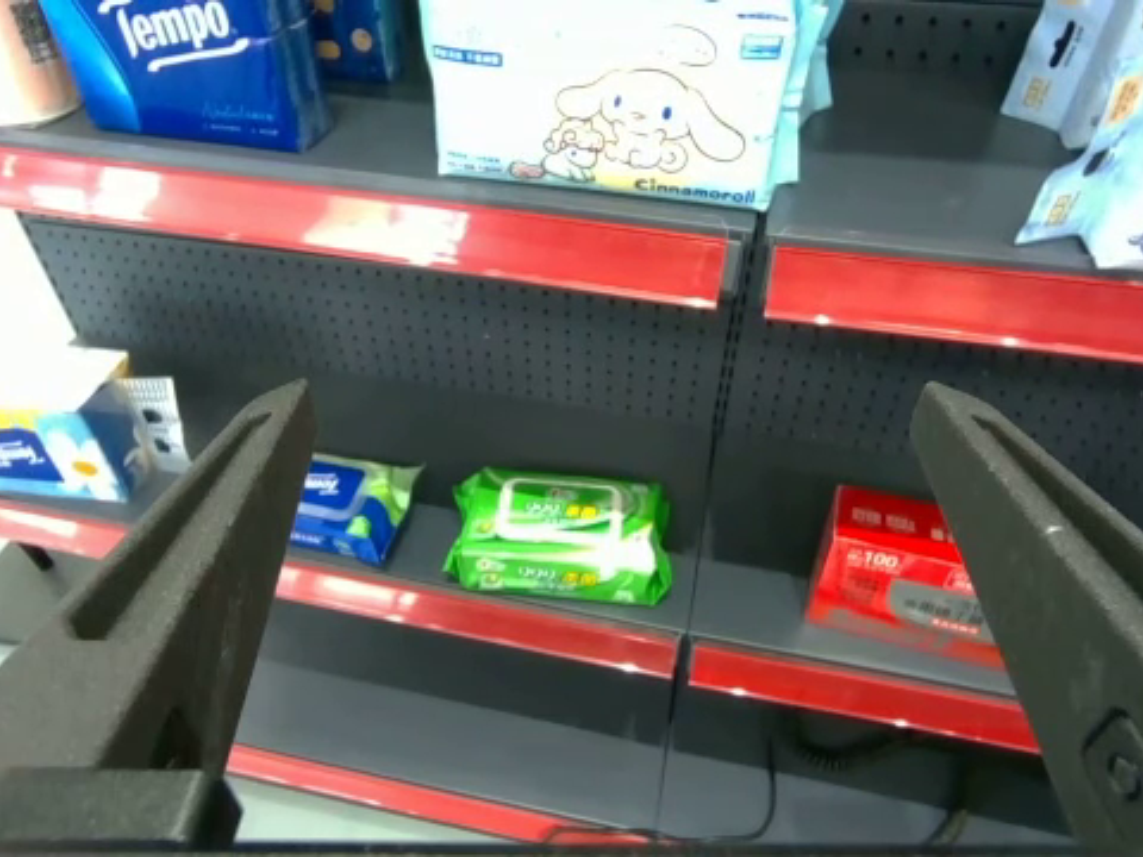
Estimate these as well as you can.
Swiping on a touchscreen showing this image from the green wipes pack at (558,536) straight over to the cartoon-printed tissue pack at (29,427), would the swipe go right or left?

Left.

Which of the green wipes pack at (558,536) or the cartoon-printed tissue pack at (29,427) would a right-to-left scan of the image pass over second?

The cartoon-printed tissue pack.

